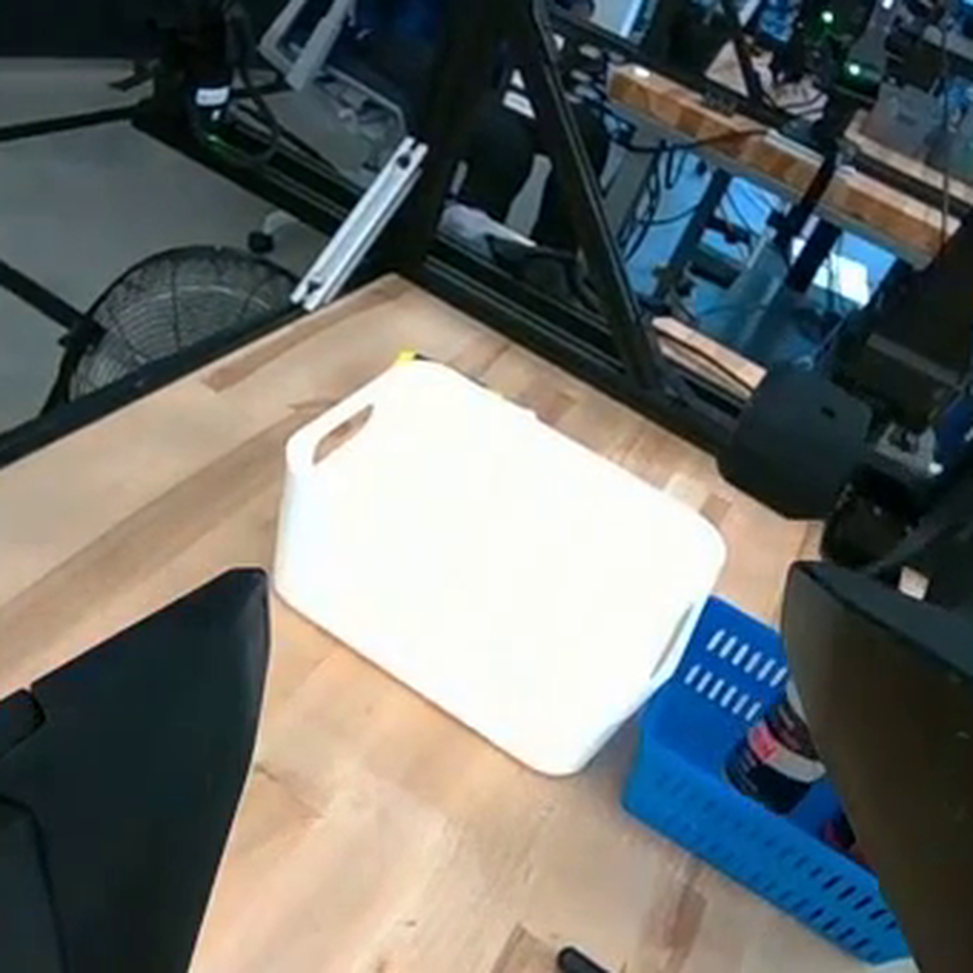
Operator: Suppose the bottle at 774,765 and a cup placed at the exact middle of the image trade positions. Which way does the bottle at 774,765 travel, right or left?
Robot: left
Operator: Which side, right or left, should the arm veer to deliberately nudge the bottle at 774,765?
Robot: right
